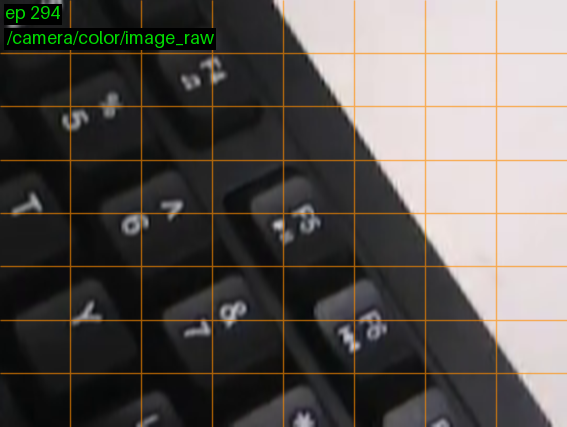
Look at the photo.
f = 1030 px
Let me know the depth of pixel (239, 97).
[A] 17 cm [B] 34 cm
A
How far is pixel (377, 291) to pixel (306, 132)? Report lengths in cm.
3 cm
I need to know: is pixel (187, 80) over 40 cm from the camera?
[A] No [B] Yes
A
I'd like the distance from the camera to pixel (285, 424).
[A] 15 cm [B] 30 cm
A
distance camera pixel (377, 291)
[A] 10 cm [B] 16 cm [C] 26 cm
B
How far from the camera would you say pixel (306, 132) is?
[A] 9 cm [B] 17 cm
B
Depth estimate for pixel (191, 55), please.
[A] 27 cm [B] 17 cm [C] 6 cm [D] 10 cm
B
